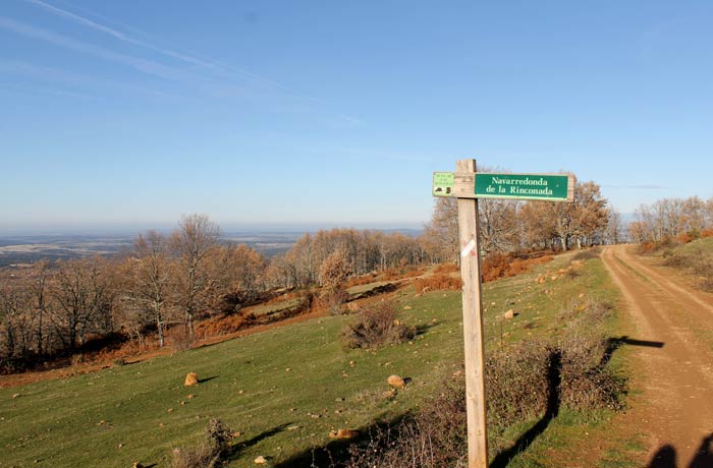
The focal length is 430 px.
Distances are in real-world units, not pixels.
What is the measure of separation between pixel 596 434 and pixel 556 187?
4273 millimetres

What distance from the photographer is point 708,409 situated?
690 cm

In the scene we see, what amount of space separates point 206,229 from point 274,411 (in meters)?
38.1

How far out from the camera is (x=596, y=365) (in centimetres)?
805

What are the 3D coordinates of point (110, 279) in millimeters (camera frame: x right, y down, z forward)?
(-32526, 5993, 56688)

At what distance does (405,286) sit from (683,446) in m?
42.0

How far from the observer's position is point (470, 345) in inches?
190

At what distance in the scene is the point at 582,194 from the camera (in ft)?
230

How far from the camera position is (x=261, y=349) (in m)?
24.0

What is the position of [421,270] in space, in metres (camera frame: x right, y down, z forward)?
(10.06, 5.62, 66.69)

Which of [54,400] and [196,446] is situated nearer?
[196,446]

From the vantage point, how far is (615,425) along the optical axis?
6.62 m

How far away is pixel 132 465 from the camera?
977cm

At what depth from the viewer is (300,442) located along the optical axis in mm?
9164

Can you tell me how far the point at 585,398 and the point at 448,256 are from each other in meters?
46.7

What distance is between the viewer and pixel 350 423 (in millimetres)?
9961

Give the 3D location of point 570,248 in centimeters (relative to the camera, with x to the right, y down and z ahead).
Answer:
(3613, 249, 7225)

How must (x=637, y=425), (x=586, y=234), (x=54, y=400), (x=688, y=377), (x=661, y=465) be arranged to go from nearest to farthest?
(x=661, y=465)
(x=637, y=425)
(x=688, y=377)
(x=54, y=400)
(x=586, y=234)

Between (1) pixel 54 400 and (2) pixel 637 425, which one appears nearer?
(2) pixel 637 425

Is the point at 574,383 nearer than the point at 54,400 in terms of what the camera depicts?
Yes

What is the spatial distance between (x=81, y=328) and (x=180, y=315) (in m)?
13.6

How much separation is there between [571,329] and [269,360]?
14.2 meters

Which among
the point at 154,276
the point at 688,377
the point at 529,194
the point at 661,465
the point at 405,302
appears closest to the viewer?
the point at 529,194
